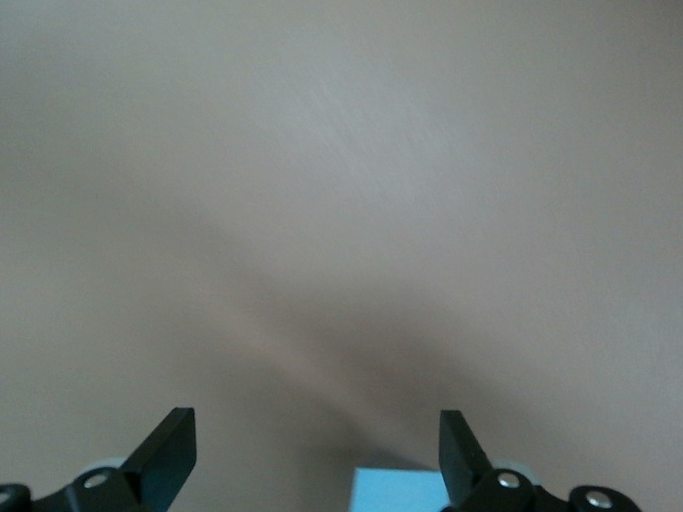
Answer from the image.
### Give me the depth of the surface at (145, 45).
30.0 centimeters.

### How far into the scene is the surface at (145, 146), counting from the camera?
30.6 centimeters.

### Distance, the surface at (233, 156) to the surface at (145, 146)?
6.8 centimeters.

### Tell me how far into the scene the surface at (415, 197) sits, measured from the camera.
28.6 centimeters.

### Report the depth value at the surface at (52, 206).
31.8 centimeters.

